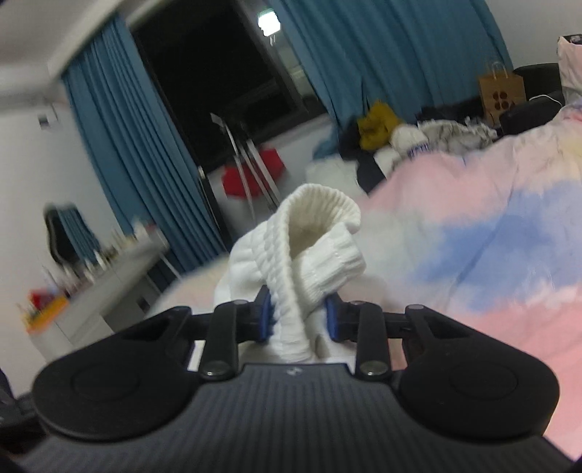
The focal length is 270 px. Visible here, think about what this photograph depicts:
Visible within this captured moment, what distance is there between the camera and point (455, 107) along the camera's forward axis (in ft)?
4.57

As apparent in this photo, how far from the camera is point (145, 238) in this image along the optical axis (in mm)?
1870

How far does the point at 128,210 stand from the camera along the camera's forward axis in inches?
79.45

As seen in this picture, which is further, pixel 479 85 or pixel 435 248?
pixel 479 85

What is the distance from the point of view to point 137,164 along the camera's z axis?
1.85 m

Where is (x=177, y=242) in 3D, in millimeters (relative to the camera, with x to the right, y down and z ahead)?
(-976, 115, 2071)

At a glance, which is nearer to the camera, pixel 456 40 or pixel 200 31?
pixel 456 40

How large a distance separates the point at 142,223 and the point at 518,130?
99.34 inches

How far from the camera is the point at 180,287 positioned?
782 millimetres

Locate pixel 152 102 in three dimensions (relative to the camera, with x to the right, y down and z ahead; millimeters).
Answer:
(-1072, -935, 1645)

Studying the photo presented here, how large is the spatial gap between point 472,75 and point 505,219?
66.54 inches

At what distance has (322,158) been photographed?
1.55 m

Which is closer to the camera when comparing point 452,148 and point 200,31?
point 452,148

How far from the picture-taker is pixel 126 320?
1736 mm

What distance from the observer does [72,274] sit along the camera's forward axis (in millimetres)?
1356

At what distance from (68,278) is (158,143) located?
1185 millimetres

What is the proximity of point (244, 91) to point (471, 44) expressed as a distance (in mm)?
1726
